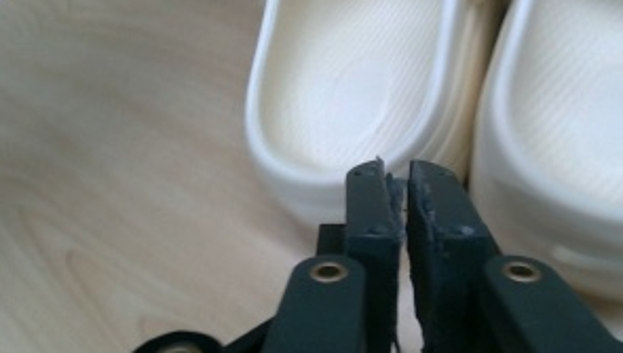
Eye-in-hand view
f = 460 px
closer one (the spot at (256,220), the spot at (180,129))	the spot at (256,220)
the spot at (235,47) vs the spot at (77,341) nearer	the spot at (77,341)
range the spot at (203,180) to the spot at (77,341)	85 millimeters
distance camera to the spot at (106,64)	301 millimeters
